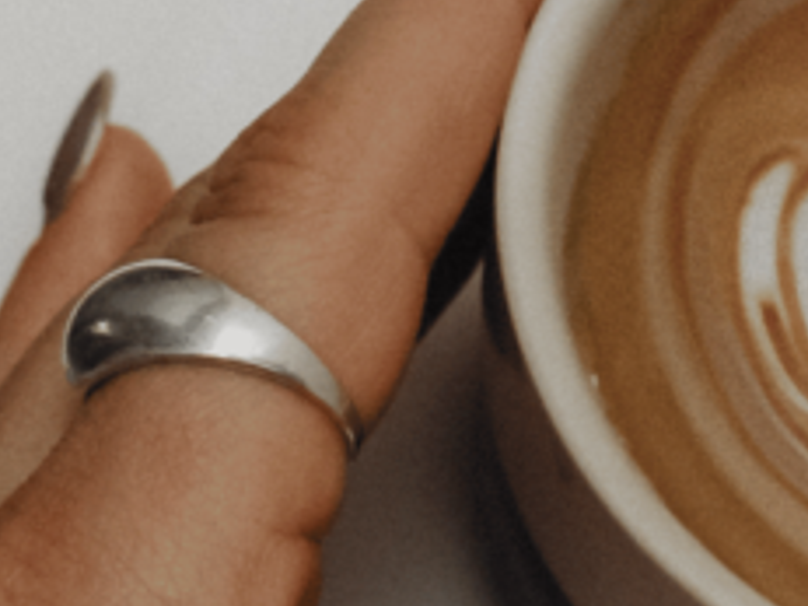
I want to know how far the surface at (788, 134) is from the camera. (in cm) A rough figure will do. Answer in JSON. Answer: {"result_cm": 23}
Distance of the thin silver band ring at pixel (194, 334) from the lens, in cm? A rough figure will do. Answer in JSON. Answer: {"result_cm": 22}
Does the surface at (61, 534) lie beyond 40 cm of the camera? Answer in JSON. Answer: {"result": false}
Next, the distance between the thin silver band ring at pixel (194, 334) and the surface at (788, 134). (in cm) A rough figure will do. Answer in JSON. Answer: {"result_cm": 5}
